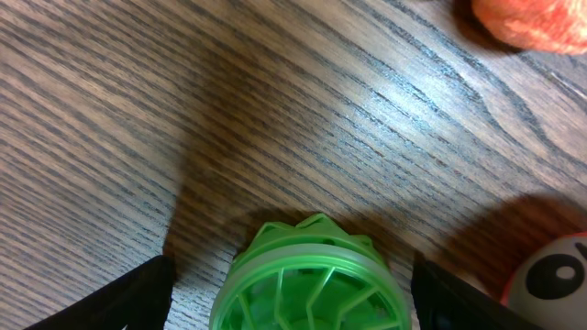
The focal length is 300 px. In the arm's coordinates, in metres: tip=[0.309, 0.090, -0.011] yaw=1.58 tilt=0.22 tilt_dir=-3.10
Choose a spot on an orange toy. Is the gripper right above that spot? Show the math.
Orange toy: at (535, 24)
Spot straight below the gripper: (291, 271)
Gap right in the picture ≈ 0.050 m
Gap up in the picture ≈ 0.069 m
Picture right, in the arm's axes = (cos(yaw), sin(yaw)) = (cos(1.58), sin(1.58)) = (-0.009, 1.000)
Picture up, in the arm's axes = (-sin(yaw), cos(yaw)) = (-1.000, -0.009)
Move = gap right × picture right + gap up × picture up = 0.050 × (-0.009, 1.000) + 0.069 × (-1.000, -0.009) = (-0.069, 0.049) m
Goal = tip + move = (0.309, 0.090) + (-0.069, 0.049) = (0.240, 0.139) m
Length of the move = √((-0.069)² + 0.049²) = 0.085 m
Lined up (within 0.02 m)? 0.085 ≥ 0.02, so no
